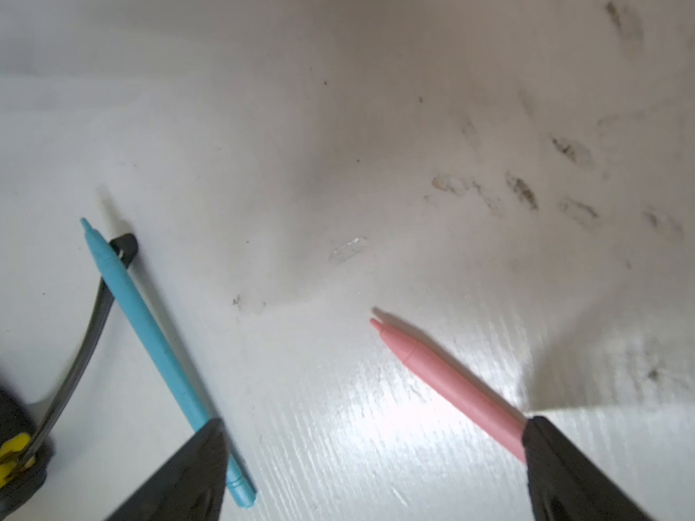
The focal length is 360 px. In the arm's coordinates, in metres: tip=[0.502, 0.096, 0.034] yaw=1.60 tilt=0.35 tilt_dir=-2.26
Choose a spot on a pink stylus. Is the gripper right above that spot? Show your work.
Pink stylus: at (449, 378)
Spot straight below the gripper: (386, 395)
Offset right in the image ~ 0.019 m
Offset up in the image ~ 0.010 m
Image right, in the arm's axes = (cos(yaw), sin(yaw)) = (cos(1.60), sin(1.60)) = (-0.029, 1.000)
Image up, in the arm's axes = (-sin(yaw), cos(yaw)) = (-1.000, -0.029)
Move = offset right * image right + offset up * image up = 0.019 * (-0.029, 1.000) + 0.010 * (-1.000, -0.029) = (-0.011, 0.019) m
Target = tip + move = (0.502, 0.096) + (-0.011, 0.019) = (0.491, 0.115) m
Length of the move = sqrt((-0.011)**2 + 0.019**2) = 0.022 m
Lined up (within 0.02 m)? 0.022 >= 0.02, so no
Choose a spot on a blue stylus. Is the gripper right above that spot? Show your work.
Blue stylus: at (153, 334)
Spot straight below the gripper: (386, 395)
Offset right in the image ~ -0.084 m
Offset up in the image ~ 0.010 m
Image right, in the arm's axes = (cos(yaw), sin(yaw)) = (cos(1.60), sin(1.60)) = (-0.029, 1.000)
Image up, in the arm's axes = (-sin(yaw), cos(yaw)) = (-1.000, -0.029)
Move = offset right * image right + offset up * image up = -0.084 * (-0.029, 1.000) + 0.010 * (-1.000, -0.029) = (-0.008, -0.084) m
Target = tip + move = (0.502, 0.096) + (-0.008, -0.084) = (0.494, 0.012) m
Length of the move = sqrt((-0.008)**2 + (-0.084)**2) = 0.084 m
Lined up (within 0.02 m)? 0.084 >= 0.02, so no
